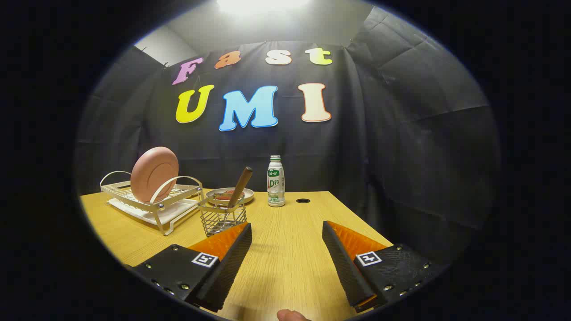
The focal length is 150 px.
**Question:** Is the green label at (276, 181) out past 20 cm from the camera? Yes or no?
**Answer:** Yes.

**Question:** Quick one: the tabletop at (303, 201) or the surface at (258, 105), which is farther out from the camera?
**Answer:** The surface at (258, 105).

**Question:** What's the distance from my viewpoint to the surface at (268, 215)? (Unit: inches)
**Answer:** Roughly 15.6 in.

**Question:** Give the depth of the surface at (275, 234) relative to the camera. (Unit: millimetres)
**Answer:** Roughly 278 mm.

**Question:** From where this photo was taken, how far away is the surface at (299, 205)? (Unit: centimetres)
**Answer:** Roughly 48.7 cm.

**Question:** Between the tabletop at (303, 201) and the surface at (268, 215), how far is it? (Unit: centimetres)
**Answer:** Roughly 18.9 cm.

